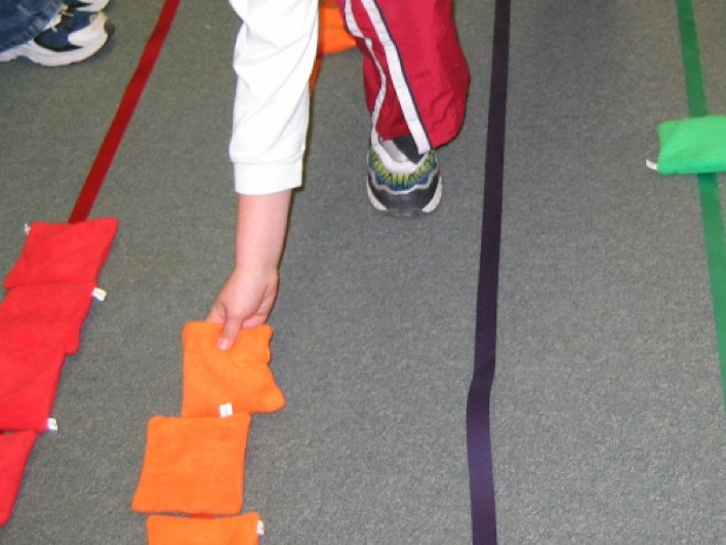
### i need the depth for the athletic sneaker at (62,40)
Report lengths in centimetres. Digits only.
167.3

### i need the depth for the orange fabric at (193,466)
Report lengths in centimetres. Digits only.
125.4

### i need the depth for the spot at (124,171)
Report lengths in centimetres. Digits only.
154.4

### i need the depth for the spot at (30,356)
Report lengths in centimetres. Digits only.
134.7

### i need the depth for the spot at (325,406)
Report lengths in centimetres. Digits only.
130.7

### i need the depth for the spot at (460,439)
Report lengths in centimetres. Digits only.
127.2

